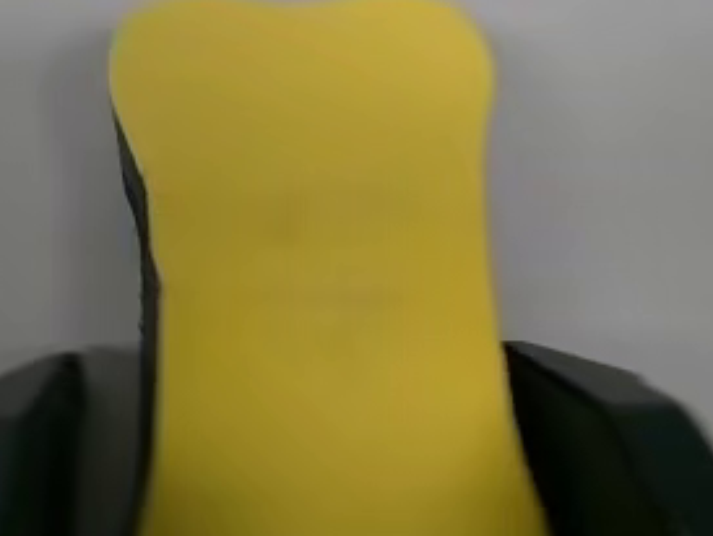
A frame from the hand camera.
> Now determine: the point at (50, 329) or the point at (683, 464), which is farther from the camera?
The point at (50, 329).
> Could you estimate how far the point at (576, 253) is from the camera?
Approx. 0.121 meters.
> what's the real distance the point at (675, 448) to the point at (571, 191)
Approx. 0.050 meters.
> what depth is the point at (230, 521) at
Approx. 0.084 meters.
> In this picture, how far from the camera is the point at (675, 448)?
Approx. 0.078 meters.
